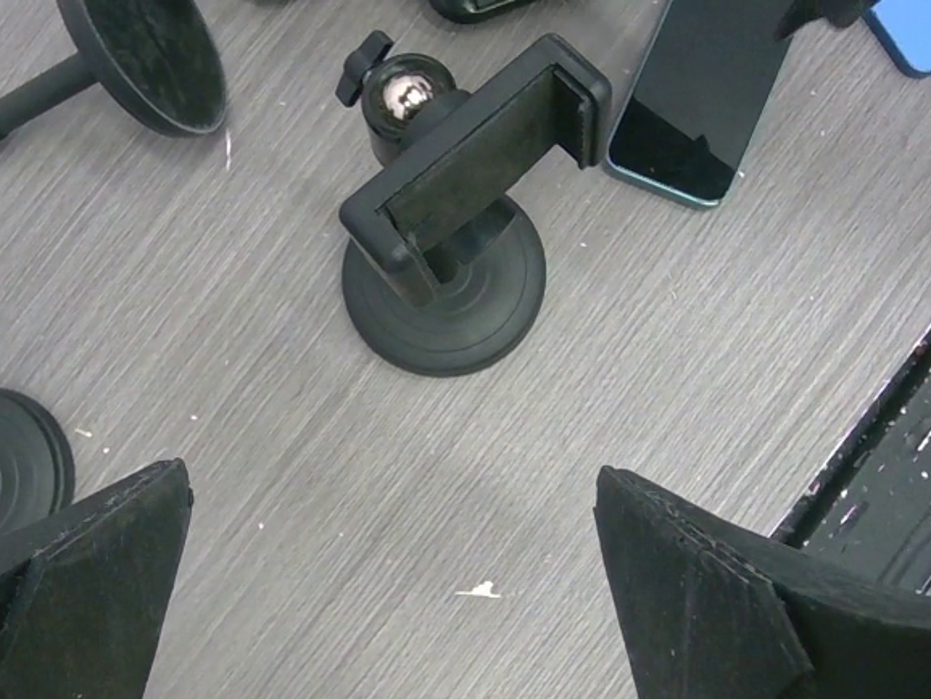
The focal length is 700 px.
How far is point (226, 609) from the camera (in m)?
0.389
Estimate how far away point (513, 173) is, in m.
0.198
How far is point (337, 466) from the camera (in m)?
0.390
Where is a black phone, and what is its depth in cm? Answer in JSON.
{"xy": [715, 52], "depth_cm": 38.7}
